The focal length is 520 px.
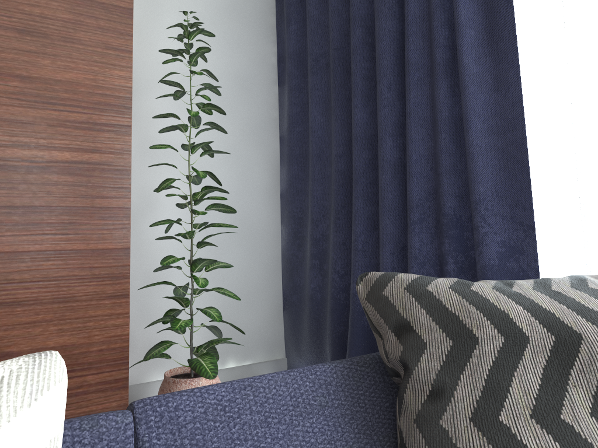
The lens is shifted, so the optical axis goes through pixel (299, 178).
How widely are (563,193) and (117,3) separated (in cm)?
160

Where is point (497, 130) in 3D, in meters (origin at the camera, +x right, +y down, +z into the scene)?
(0.73, -0.17, 1.89)

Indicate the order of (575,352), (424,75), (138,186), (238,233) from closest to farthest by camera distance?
(575,352)
(424,75)
(138,186)
(238,233)

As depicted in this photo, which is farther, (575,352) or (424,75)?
(424,75)

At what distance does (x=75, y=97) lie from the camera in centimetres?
152

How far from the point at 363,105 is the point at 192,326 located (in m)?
1.27

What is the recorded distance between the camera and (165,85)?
2.77 metres

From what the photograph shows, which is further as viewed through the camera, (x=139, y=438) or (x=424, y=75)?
(x=424, y=75)

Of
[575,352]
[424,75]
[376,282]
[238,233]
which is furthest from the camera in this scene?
[238,233]

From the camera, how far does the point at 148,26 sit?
9.04 ft

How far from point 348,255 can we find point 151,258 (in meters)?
1.00

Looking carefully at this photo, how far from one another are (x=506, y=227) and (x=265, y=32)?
195 centimetres

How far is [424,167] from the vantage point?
2146 millimetres

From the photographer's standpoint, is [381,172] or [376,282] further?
[381,172]

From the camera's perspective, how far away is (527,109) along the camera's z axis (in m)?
1.88

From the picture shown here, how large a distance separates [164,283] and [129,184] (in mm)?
740

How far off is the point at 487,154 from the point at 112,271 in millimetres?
1351

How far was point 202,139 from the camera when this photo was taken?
2.86 meters

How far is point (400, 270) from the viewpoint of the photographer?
2.26 meters

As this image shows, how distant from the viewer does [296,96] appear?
2977 millimetres

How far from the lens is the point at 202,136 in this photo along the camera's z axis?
2.86 meters

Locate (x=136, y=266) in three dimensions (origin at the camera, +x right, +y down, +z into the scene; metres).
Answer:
(-0.82, 0.44, 2.59)

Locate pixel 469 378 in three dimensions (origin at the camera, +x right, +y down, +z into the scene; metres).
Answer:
(0.25, 0.29, 0.75)
